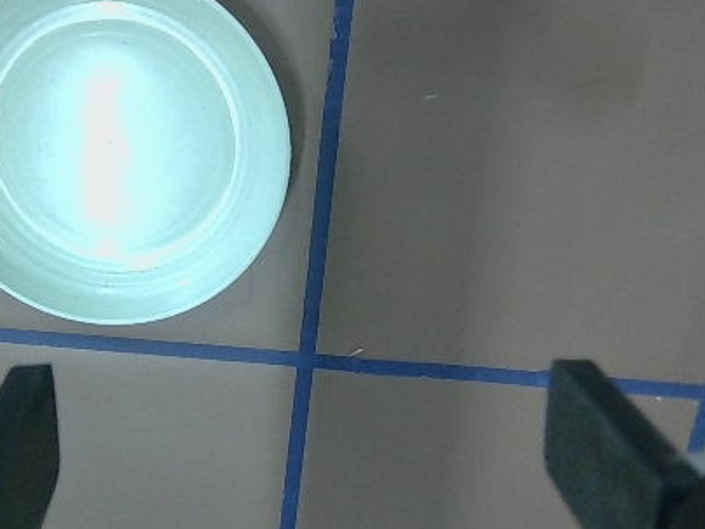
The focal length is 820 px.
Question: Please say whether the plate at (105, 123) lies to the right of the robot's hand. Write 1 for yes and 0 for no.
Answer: 0

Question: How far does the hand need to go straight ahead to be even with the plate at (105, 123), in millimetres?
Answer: 288 mm

